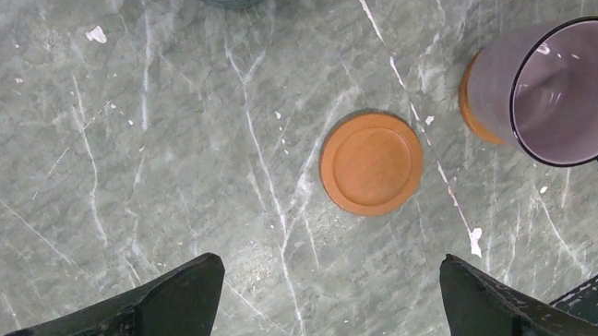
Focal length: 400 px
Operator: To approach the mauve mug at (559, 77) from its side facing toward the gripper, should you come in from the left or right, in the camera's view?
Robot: left
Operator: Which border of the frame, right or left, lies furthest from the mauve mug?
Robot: left
